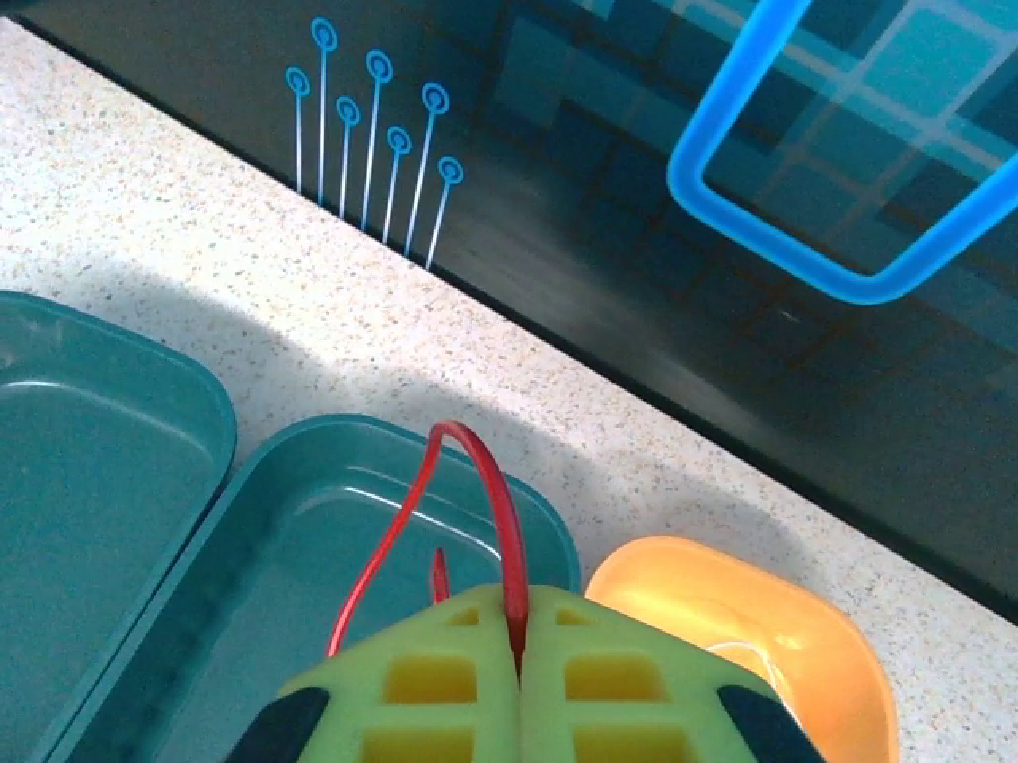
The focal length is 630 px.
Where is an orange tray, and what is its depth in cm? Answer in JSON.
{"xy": [679, 587], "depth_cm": 33.8}
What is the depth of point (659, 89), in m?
0.284
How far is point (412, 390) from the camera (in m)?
0.390
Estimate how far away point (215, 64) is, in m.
0.399
